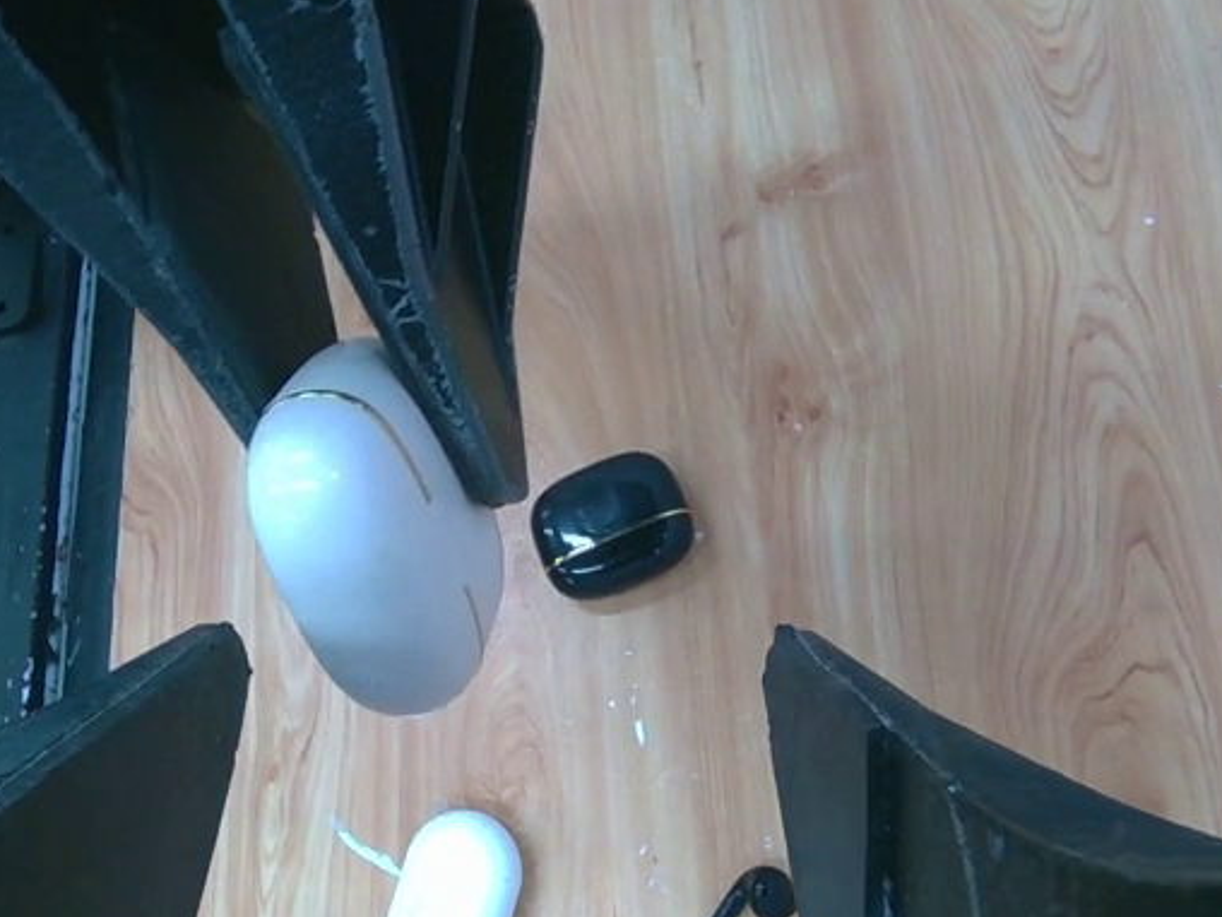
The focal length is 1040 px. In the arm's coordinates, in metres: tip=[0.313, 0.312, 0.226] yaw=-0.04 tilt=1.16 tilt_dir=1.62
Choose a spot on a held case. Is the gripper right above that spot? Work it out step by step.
Held case: pixel (371, 530)
Where the gripper would land: (492, 658)
Offset right in the image: about -0.011 m
Offset up in the image: about 0.014 m
Image right, in the arm's axes = (cos(yaw), sin(yaw)) = (cos(-0.04), sin(-0.04)) = (0.999, -0.040)
Image up, in the arm's axes = (-sin(yaw), cos(yaw)) = (0.040, 0.999)
Move = offset right * image right + offset up * image up = -0.011 * (0.999, -0.040) + 0.014 * (0.040, 0.999) = (-0.010, 0.014) m
New position = tip + move = (0.313, 0.312) + (-0.010, 0.014) = (0.303, 0.326) m
Length of the move = sqrt((-0.010)^2 + 0.014^2) = 0.017 m
Lined up (within 0.02 m)? 0.017 < 0.02, so yes
